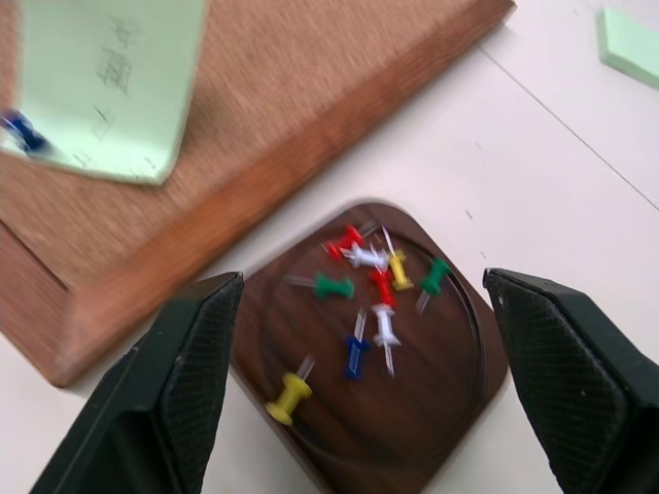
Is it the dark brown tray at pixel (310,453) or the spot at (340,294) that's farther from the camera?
the spot at (340,294)
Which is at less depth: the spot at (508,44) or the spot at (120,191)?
the spot at (120,191)
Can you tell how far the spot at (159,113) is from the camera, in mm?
141 millimetres
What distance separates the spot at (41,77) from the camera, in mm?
132 millimetres
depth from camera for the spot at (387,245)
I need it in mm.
159 millimetres
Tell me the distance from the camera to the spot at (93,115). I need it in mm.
140 millimetres
